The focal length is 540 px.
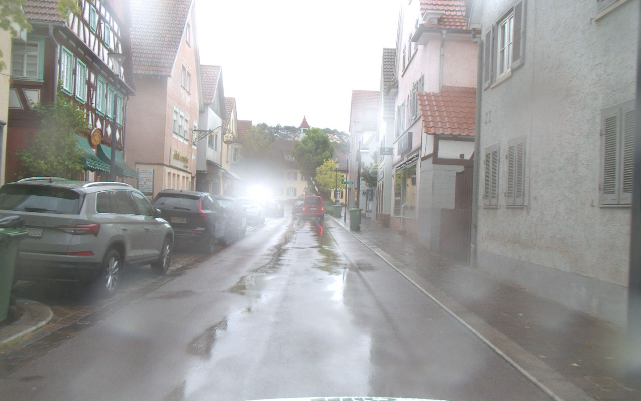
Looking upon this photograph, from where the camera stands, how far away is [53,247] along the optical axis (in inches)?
284

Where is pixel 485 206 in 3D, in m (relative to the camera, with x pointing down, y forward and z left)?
(0.19, 12.06, -3.57)

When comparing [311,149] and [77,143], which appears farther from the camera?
[311,149]

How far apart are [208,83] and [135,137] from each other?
1289 cm

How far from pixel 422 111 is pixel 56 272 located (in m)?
13.6

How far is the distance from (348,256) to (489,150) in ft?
16.3

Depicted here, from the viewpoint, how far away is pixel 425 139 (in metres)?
19.0

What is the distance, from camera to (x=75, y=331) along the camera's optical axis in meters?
7.17

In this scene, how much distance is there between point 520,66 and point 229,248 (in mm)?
10137

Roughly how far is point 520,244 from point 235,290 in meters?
5.24

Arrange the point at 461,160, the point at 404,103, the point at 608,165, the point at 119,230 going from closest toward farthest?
1. the point at 608,165
2. the point at 119,230
3. the point at 461,160
4. the point at 404,103

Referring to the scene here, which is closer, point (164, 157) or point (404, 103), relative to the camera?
point (404, 103)

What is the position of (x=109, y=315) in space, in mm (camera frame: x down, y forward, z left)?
(1553, 7437, 2991)

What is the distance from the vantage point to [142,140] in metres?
28.6

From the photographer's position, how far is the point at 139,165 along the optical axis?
28.6 m

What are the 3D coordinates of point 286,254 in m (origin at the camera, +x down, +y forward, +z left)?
(1.54, 15.20, 1.11)

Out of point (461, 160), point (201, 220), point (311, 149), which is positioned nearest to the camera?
point (201, 220)

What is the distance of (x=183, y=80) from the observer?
33173 mm

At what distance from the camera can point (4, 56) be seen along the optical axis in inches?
194

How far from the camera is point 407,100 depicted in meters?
25.7

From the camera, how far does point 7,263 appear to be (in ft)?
18.6

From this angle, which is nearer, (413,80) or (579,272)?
(579,272)

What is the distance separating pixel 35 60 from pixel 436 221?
12890 mm
